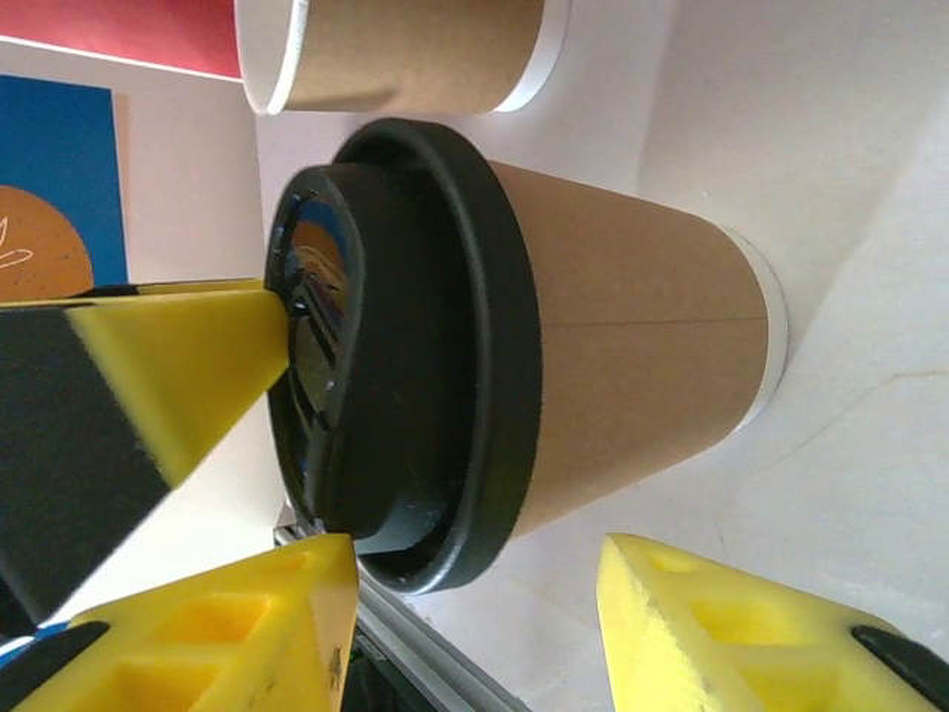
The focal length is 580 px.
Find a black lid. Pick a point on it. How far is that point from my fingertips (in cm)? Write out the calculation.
Where the fingertips would meet: at (480, 564), depth ≈ 9.4 cm
Black lid: at (407, 399), depth ≈ 8.7 cm
Forward = object depth - fingertip depth = 8.7 - 9.4 = -0.7 cm
Right of the fingertips ≈ -1.1 cm
Down from the fingertips ≈ -2.7 cm
Distance = sqrt(forward^2 + right^2 + down^2) = sqrt((-0.7)^2 + (-1.1)^2 + (-2.7)^2) = 3.0 cm
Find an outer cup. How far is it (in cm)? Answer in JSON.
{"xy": [353, 55], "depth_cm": 16.2}
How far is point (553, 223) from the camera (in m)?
0.094
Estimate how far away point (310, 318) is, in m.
0.114
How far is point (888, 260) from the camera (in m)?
0.117
